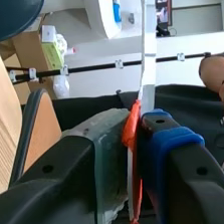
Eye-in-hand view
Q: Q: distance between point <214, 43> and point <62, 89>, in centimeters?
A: 103.7 centimeters
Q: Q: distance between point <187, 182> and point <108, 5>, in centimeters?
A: 241.9 centimeters
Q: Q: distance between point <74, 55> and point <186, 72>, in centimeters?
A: 71.3 centimeters
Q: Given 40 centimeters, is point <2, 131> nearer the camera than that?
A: no
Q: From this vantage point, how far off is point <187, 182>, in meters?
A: 0.081 meters
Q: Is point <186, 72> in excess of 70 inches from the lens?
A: yes
